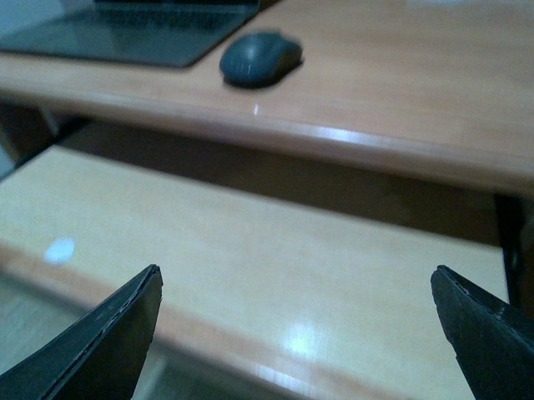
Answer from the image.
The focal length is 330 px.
**Question:** Looking at the picture, what's the actual width of the mouse seen at (258, 59)? Round it.
**Answer:** about 8 cm

**Question:** How far does the pulled-out keyboard tray seen at (251, 251) lie from the point of view of this shot? Round it.
**Answer:** about 27 cm

